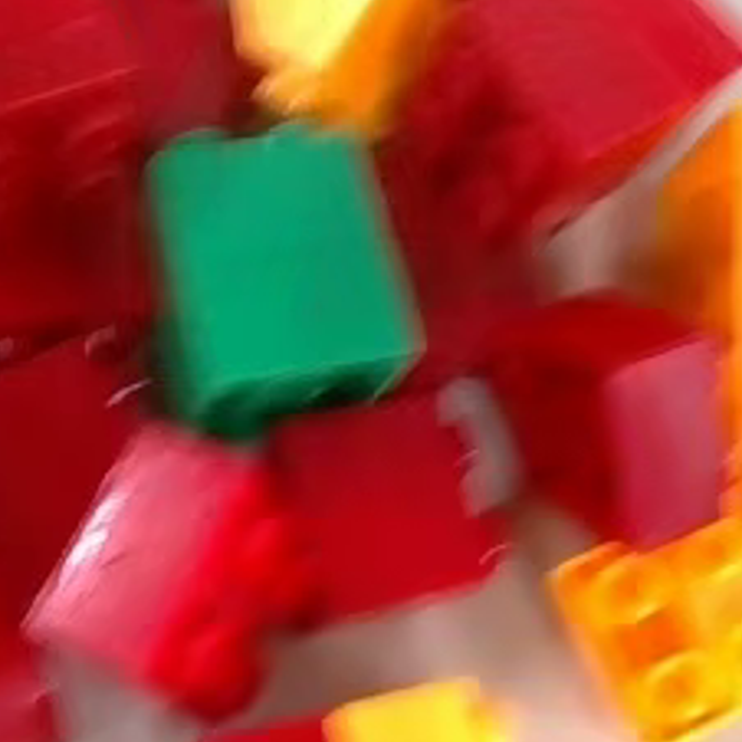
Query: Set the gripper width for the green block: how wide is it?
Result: 1.3 in.
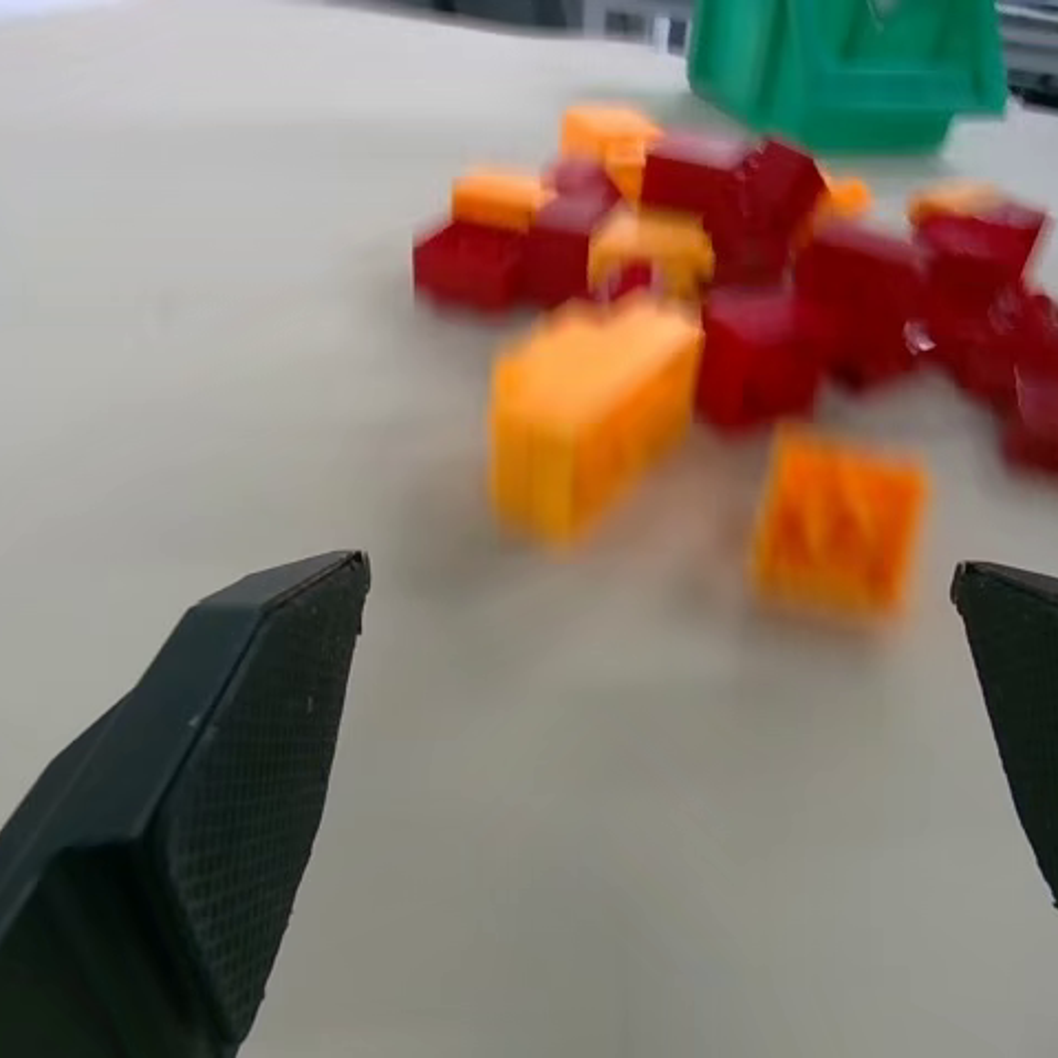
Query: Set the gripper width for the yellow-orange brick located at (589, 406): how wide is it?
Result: 1.6 in.
